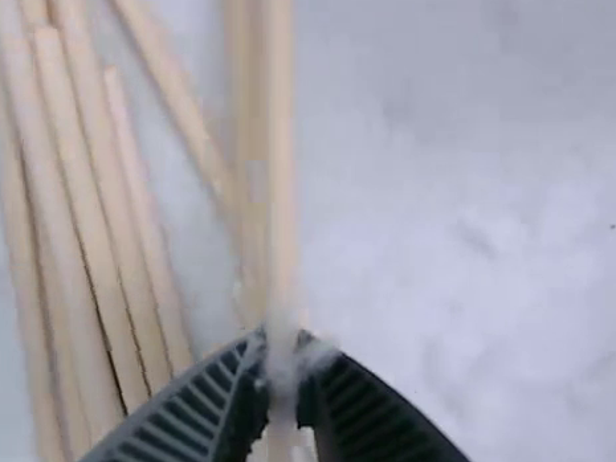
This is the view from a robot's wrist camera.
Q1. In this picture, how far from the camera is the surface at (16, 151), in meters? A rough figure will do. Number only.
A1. 0.13

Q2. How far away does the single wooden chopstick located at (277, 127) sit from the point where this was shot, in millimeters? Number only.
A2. 129

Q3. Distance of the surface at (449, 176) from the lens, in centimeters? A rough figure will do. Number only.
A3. 13

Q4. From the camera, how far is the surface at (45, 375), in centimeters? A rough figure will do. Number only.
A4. 15

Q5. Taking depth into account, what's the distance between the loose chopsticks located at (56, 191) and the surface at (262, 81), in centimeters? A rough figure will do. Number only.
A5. 5

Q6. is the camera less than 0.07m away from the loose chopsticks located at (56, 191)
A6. No

